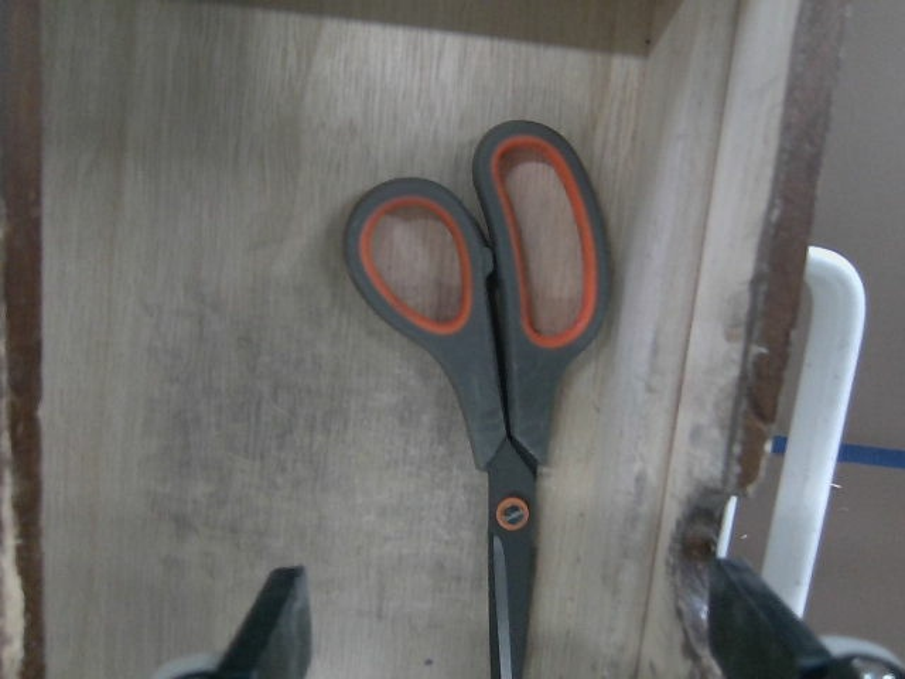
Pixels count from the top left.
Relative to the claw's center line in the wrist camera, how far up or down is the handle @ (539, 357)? 0.049 meters up
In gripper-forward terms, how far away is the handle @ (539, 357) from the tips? approximately 0.046 meters
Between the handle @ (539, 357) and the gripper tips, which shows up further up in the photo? the handle @ (539, 357)
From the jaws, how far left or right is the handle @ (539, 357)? 0.013 meters right
